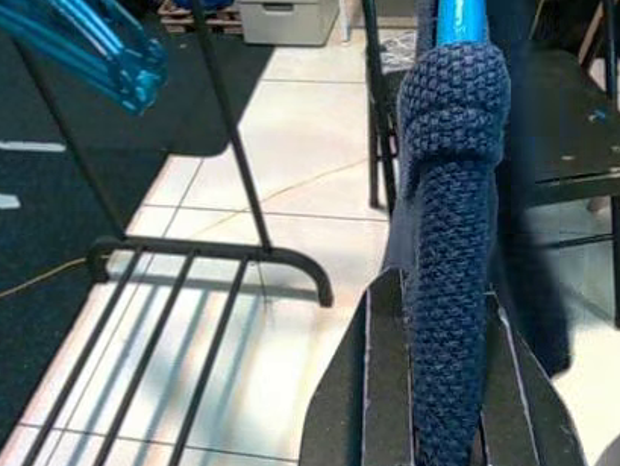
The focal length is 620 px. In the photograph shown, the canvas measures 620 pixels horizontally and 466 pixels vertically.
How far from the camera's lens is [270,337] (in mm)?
1192

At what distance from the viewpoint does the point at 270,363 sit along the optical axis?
1.150 metres

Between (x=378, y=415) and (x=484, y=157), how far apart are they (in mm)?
34

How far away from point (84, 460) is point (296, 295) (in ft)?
1.520

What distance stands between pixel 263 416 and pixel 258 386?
0.060m

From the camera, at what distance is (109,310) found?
1.140m

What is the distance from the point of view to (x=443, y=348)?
7.3 centimetres

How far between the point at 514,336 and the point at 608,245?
1298mm

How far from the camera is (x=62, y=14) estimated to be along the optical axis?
1.820 feet

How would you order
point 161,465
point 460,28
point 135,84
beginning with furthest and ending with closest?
point 161,465, point 135,84, point 460,28

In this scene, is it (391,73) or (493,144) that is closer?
(493,144)

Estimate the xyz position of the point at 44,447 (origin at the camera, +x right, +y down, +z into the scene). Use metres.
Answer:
(-0.437, 0.354, 1.086)

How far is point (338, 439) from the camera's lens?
7.0cm

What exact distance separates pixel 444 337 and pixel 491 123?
28 millimetres

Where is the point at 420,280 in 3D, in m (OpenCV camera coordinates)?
(0.014, 0.006, 0.076)

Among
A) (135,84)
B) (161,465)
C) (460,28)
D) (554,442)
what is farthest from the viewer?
(161,465)

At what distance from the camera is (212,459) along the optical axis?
1.037 metres

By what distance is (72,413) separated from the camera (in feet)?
3.683

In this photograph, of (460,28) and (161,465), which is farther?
(161,465)

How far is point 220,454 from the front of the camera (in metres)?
1.039

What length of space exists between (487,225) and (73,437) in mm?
1146

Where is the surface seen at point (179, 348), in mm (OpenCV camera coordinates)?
(-241, 214, 1195)

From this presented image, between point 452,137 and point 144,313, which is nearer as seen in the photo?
point 452,137
